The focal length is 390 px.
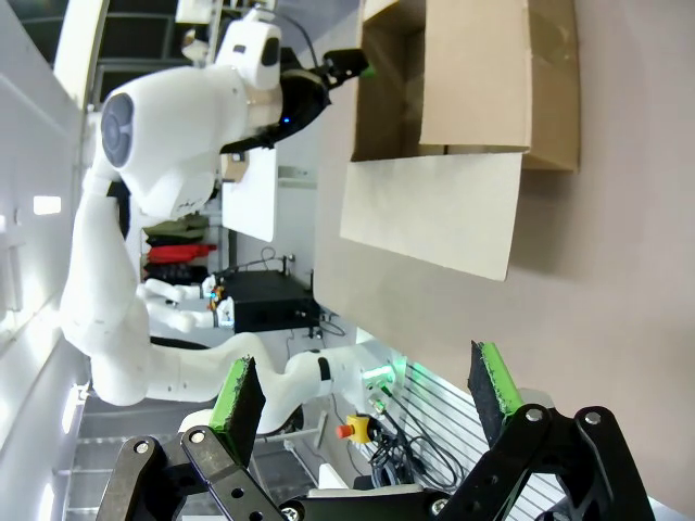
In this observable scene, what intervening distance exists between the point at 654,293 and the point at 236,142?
1.525ft

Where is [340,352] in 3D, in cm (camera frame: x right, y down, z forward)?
(-1.9, 19.4, 90.9)

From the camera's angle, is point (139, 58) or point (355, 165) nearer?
point (355, 165)

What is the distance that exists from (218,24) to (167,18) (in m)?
1.233

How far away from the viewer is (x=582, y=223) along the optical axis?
0.381 meters

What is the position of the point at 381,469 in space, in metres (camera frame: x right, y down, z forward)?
(0.085, 0.514, 0.924)

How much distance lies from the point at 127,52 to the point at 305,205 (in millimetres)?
3470

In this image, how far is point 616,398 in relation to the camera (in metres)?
0.339

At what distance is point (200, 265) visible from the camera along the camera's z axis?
408.8 cm

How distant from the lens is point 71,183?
393.8 centimetres

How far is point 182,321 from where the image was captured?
250.2 centimetres

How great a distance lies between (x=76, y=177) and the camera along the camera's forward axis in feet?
13.369

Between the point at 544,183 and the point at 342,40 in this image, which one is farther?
the point at 342,40

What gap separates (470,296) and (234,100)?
0.400 meters

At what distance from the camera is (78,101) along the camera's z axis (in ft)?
12.229

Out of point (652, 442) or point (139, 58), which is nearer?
point (652, 442)

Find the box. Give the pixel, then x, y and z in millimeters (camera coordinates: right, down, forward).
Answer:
(478, 77), at (129, -190, 347)

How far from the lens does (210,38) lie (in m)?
3.506
